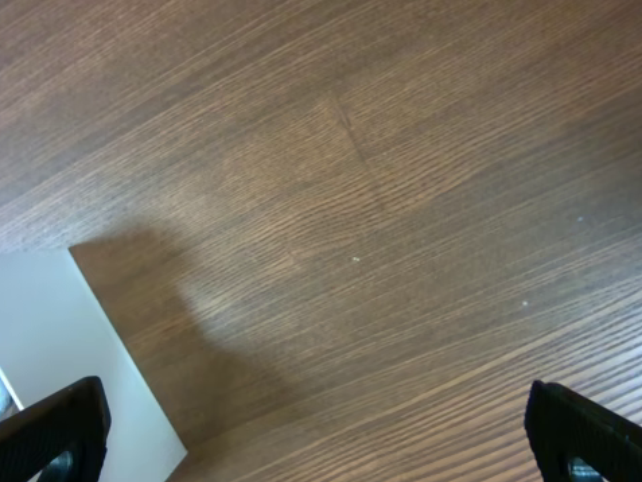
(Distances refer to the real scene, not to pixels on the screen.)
Measured point to point, point (473, 373) and point (509, 88) are 0.20 m apart.
From the viewpoint of this photo, point (502, 379) is 0.30 m away.
The vector from point (104, 45) to point (22, 34) has a length of 0.07 m.
The picture puts point (22, 34) at a depth of 0.34 m.
